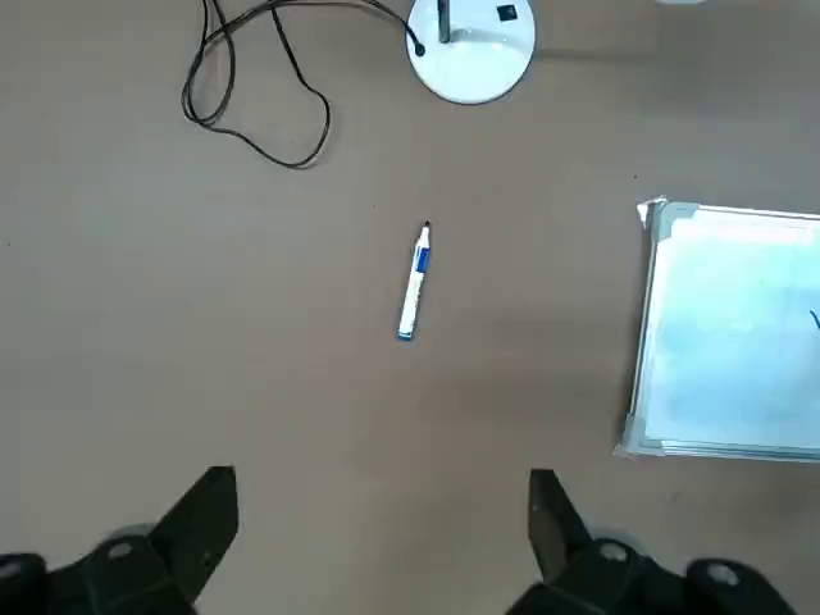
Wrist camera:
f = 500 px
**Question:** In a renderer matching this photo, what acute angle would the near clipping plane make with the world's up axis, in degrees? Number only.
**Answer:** 85

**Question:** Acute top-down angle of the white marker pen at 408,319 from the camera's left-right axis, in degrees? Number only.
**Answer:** 78

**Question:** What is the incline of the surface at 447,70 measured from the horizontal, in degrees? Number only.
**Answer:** 7

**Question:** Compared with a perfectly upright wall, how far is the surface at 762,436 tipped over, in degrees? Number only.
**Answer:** 89

